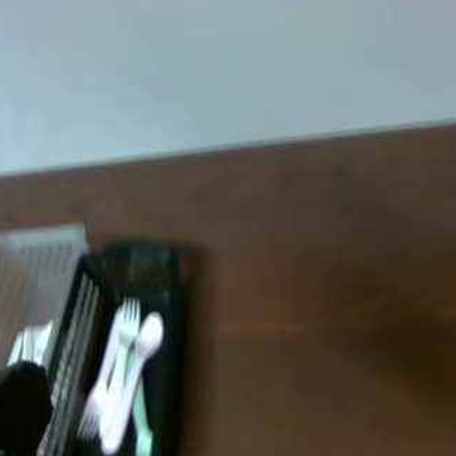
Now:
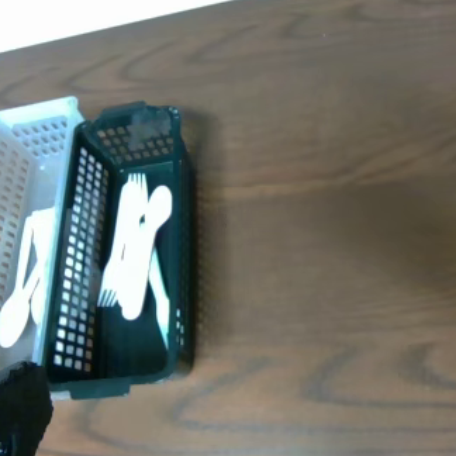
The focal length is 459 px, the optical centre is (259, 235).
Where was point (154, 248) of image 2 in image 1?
[140, 378]
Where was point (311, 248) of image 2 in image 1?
[295, 389]
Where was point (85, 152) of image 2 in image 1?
[85, 277]
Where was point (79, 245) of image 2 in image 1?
[68, 371]
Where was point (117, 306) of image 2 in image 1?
[97, 439]
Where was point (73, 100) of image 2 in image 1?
[81, 228]
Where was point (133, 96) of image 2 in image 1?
[136, 225]
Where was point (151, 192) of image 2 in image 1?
[143, 318]
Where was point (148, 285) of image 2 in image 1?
[131, 417]
